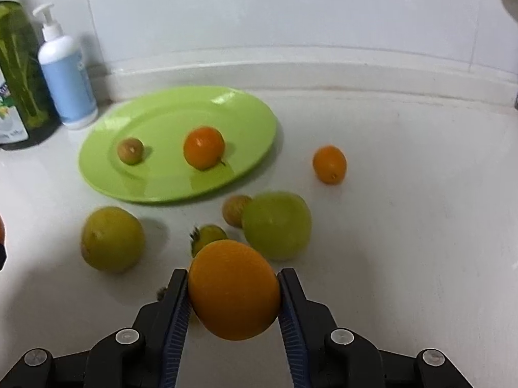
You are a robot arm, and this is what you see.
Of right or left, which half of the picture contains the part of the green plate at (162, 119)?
left
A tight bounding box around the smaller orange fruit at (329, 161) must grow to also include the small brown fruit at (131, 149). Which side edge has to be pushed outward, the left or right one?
left
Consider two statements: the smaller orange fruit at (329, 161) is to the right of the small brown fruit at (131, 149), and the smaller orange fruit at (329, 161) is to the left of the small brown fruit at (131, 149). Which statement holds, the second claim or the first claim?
the first claim
